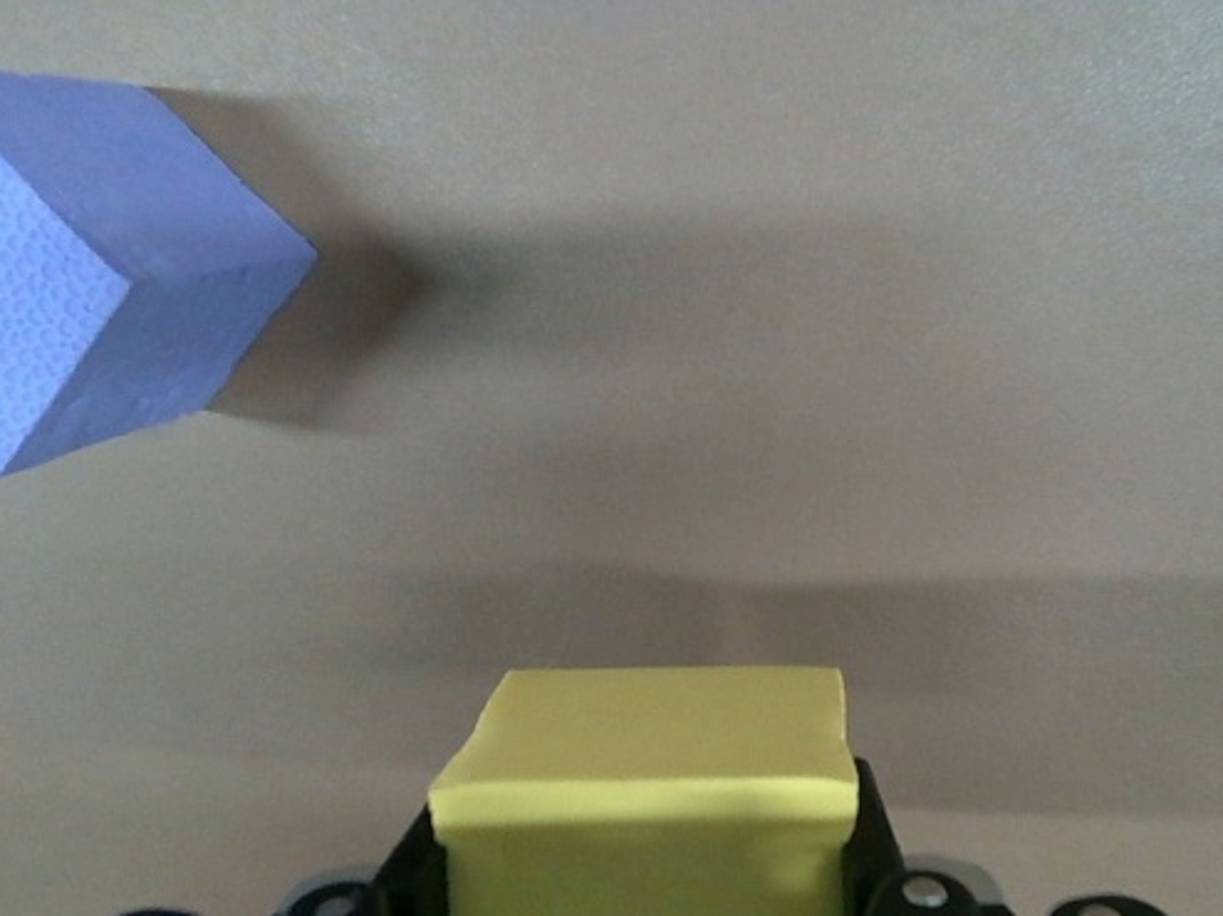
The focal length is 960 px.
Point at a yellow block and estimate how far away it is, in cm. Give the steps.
Location: (644, 823)
Endpoints: (449, 854), (838, 854)
Size in the image = 838 - 449 = 389 px
Actual size ~ 5.0 cm
Distance = focal length * actual size / size in the image = 960 * 5.0 / 389 = 12.3 cm
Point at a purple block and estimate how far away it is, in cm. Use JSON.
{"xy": [105, 271], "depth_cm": 18.3}
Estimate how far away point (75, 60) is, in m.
0.237
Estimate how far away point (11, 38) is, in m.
0.238
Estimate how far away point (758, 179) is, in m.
0.213
